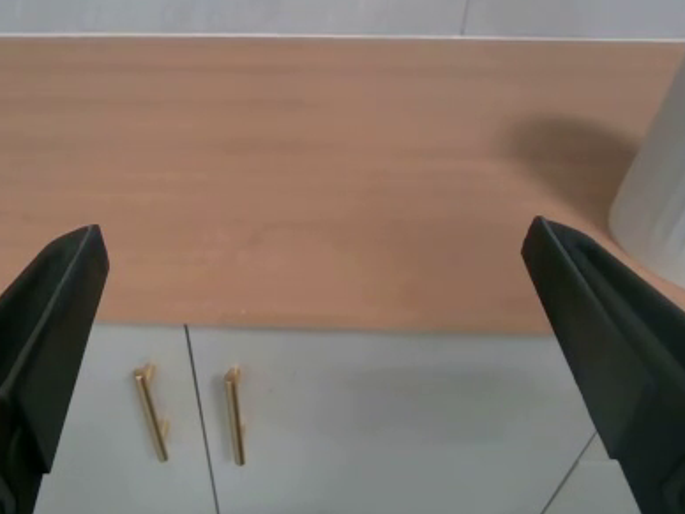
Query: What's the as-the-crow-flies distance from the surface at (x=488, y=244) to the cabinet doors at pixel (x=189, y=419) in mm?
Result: 327
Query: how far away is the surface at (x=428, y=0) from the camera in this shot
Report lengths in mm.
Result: 878
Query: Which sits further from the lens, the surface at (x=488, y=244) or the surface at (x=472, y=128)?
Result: surface at (x=472, y=128)
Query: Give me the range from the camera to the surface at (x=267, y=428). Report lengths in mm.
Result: 573
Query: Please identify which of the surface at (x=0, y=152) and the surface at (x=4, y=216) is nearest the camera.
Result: surface at (x=4, y=216)
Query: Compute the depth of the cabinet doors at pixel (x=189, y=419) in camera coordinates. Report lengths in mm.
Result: 553
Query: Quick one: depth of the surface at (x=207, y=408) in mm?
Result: 539
